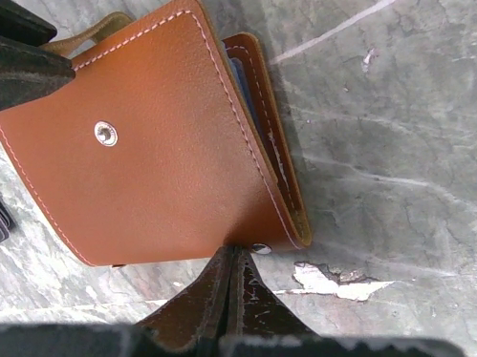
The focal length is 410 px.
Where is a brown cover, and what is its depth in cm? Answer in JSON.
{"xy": [179, 192], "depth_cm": 14.0}
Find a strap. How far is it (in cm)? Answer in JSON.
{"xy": [92, 33], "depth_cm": 12.7}
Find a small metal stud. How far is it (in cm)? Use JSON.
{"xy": [103, 129], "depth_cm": 13.7}
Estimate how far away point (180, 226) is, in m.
0.15
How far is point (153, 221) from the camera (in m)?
0.15
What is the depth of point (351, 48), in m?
0.11
